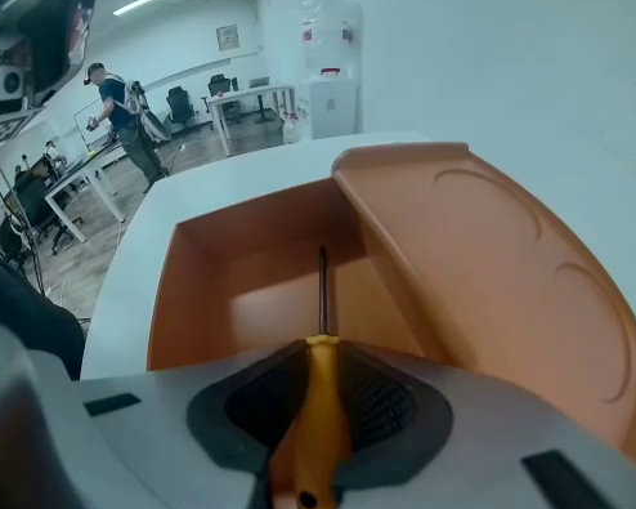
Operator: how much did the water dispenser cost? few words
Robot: Can't tell from the photo.
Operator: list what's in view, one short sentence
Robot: A gripper holding a screwdriver over an open orange box with a lid, on a white table, with a water dispenser, desks, chairs and a standing person behind.
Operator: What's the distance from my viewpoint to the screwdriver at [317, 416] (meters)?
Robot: roughly 0.090 m
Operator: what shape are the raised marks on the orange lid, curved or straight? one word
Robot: Curved
